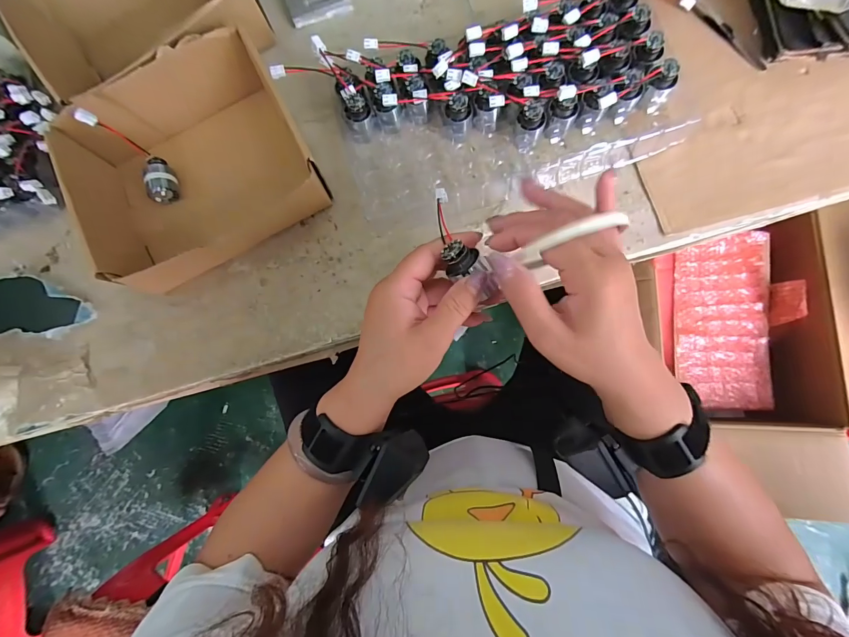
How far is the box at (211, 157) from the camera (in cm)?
37.6
